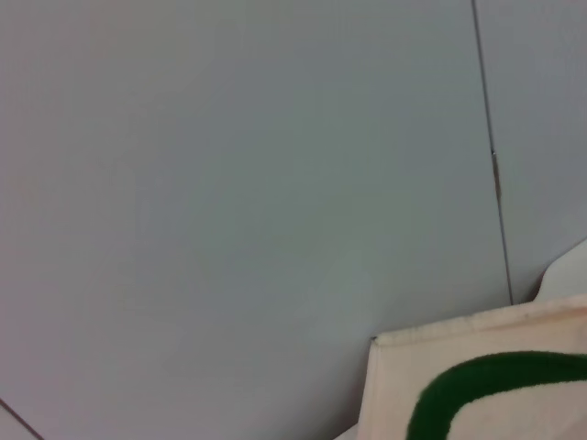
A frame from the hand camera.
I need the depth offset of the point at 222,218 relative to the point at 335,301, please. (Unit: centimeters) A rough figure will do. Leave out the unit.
-8
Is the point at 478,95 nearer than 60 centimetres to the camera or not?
Yes
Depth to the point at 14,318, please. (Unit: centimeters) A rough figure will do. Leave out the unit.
34
